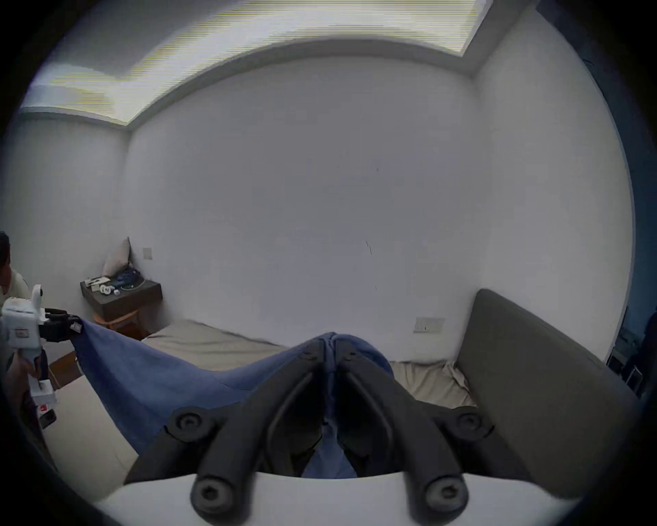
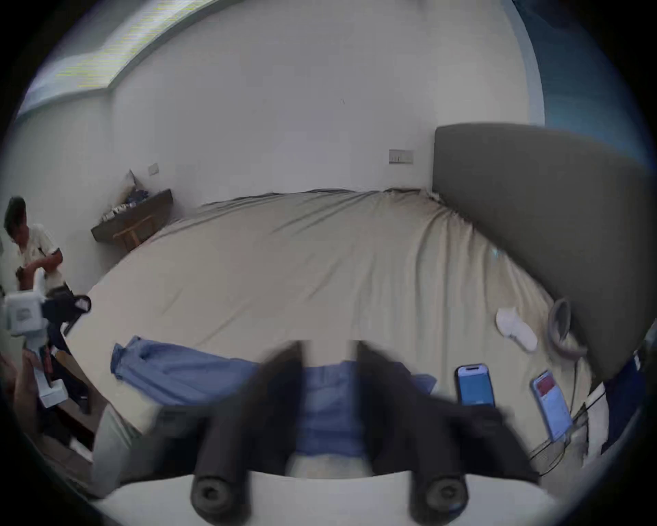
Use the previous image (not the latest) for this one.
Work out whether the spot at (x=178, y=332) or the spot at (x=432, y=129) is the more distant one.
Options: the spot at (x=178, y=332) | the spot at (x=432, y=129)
the spot at (x=178, y=332)
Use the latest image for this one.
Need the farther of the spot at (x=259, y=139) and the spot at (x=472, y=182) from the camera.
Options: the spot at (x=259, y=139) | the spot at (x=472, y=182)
the spot at (x=259, y=139)
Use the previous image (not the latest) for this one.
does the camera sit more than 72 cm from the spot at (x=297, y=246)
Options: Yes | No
Yes
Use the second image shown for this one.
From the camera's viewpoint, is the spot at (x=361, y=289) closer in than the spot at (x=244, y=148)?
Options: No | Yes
Yes
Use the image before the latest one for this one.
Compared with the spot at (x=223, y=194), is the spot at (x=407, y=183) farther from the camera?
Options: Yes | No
No
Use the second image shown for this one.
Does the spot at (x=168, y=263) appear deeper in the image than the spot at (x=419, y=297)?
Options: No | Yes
Yes
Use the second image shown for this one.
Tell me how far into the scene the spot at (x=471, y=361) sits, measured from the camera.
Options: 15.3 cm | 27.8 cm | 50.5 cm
27.8 cm
